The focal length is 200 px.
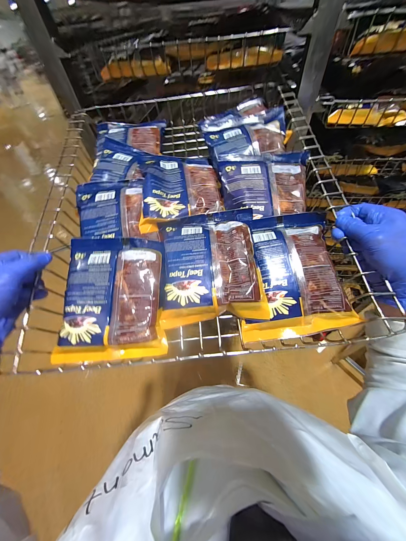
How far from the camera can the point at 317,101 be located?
1.308 feet

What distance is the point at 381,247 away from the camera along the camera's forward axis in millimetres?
223

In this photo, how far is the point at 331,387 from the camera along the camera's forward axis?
1278mm

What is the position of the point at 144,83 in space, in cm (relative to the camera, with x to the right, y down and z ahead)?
(-21.5, -68.7, 72.7)

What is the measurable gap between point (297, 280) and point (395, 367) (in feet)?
0.568

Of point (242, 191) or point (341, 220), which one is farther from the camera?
point (242, 191)

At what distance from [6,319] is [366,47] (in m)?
0.672

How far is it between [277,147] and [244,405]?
1.296ft

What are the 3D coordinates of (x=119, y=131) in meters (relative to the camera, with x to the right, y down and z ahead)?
(-0.173, -0.289, 0.412)

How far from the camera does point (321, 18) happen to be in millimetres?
318

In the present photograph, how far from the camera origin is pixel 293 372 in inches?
49.59

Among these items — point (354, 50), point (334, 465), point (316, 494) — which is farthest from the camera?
point (354, 50)

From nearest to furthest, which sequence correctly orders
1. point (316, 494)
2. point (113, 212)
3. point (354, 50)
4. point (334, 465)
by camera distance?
point (316, 494) < point (334, 465) < point (113, 212) < point (354, 50)

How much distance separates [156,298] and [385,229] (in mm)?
287

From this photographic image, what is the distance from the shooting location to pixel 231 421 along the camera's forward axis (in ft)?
0.644

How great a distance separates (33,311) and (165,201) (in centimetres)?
22.9

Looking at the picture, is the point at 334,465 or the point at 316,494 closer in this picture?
the point at 316,494

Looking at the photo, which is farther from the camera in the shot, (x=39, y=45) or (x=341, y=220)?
(x=39, y=45)

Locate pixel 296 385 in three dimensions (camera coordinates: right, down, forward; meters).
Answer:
(0.578, 0.710, 1.224)

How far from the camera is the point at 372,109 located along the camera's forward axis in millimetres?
398

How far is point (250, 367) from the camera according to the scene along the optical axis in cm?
131.9

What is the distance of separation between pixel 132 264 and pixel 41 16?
1.613 feet

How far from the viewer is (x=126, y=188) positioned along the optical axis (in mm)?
322
